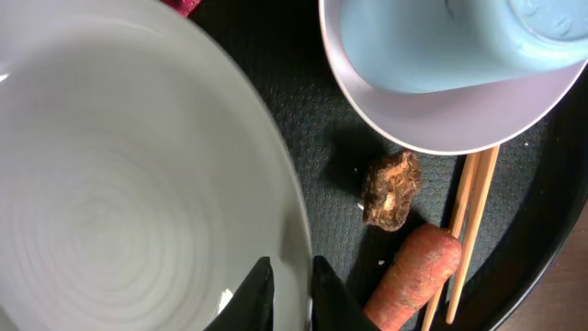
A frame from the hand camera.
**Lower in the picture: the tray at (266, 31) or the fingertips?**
the fingertips

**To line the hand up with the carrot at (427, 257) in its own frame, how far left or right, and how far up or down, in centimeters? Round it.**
right by 8 centimeters; down by 5 centimeters

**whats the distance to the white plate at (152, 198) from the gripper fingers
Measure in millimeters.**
about 80 millimeters

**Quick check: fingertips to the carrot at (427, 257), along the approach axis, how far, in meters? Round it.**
about 0.06 meters

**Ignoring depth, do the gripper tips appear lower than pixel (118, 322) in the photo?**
no

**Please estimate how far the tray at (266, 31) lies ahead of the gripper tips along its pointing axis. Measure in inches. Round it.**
about 4 inches

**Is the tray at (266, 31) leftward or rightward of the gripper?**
left

